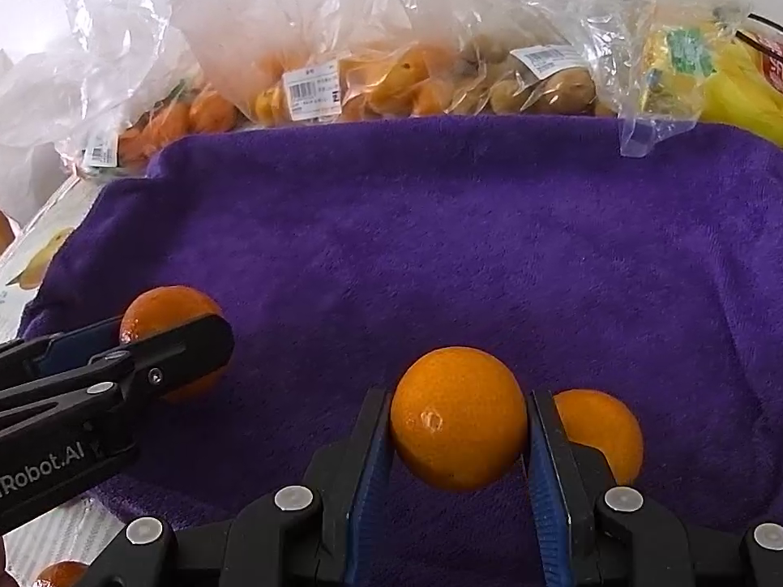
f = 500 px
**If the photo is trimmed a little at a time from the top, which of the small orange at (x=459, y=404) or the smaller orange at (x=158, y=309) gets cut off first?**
the smaller orange

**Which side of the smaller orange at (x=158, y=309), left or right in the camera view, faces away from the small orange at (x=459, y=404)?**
left

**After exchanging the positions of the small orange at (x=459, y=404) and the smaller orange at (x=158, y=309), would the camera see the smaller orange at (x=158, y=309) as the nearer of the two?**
yes

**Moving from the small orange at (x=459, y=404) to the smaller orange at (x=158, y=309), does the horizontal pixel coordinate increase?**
no

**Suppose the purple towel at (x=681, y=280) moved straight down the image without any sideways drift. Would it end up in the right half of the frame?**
yes

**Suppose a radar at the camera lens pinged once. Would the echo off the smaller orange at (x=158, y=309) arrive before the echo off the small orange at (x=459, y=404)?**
no

